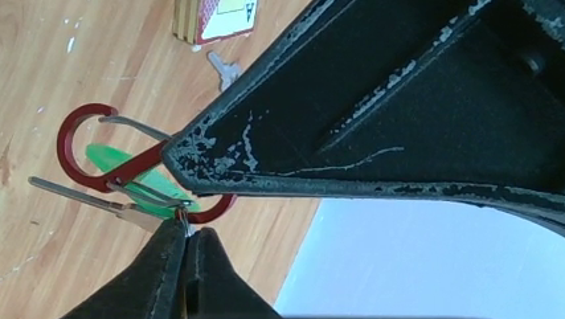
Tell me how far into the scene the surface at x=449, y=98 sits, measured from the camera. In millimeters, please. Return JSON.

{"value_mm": 126}

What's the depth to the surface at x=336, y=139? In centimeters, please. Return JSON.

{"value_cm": 12.8}

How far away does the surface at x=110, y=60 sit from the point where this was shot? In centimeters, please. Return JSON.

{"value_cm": 32.2}

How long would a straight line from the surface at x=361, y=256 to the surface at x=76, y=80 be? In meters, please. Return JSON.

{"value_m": 0.508}

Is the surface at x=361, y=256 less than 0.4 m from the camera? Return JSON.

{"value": false}

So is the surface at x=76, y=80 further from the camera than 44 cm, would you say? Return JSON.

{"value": false}

